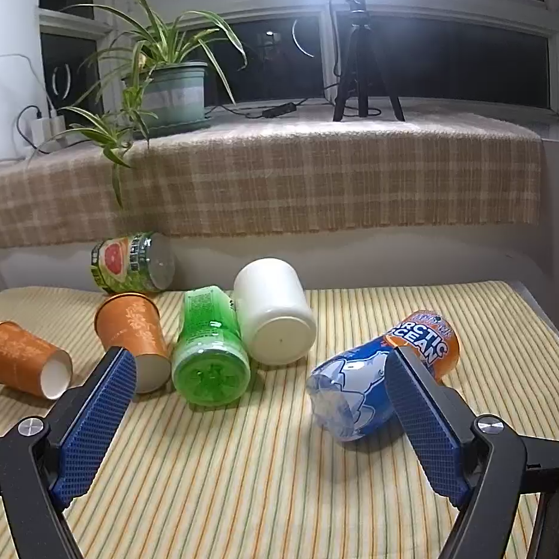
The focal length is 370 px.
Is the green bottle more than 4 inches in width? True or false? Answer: False.
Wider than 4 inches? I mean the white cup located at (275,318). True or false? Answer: False.
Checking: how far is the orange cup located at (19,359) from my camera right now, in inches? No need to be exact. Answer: 11
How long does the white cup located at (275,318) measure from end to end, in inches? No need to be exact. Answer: 4
